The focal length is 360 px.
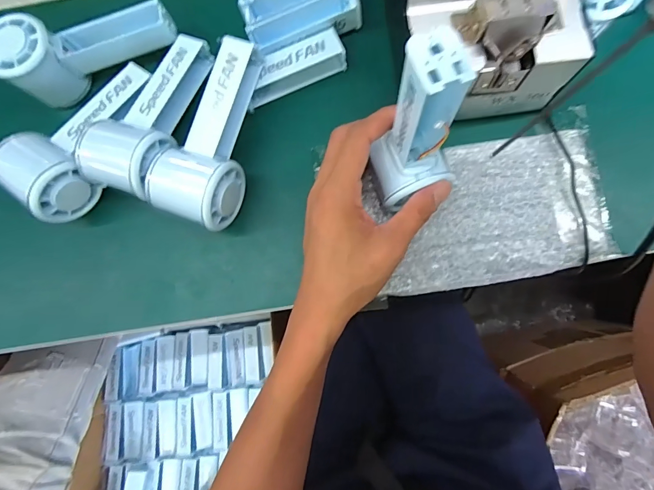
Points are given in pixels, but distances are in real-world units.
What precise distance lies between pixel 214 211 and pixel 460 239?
20.3cm

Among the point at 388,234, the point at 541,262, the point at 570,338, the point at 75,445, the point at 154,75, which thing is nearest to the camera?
the point at 388,234

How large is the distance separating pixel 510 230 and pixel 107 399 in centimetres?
75.4

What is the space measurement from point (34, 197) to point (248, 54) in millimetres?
201

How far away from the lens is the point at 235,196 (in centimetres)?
31.4

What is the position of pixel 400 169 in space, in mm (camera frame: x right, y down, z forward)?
(55, -56, 263)

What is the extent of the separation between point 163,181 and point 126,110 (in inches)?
3.56

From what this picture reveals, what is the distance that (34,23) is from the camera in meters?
0.313

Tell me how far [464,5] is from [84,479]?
2.857ft

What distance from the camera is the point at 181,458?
69.4 centimetres

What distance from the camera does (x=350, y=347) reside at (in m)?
0.446

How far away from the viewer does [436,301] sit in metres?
0.426

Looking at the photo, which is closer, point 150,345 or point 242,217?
point 242,217

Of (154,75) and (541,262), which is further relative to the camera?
(154,75)

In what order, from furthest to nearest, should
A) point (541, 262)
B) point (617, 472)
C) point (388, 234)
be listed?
point (617, 472) > point (541, 262) > point (388, 234)

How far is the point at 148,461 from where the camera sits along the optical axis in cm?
68.6

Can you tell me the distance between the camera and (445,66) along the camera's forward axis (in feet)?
0.555

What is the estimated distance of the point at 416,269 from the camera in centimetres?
30.2

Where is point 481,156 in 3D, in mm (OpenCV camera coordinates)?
(137, -78, 310)

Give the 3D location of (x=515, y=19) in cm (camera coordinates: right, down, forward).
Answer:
(12.2, -14.6, 22.4)

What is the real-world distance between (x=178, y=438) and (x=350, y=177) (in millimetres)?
668

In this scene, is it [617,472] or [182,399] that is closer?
[617,472]

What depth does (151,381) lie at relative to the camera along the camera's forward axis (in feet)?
2.317
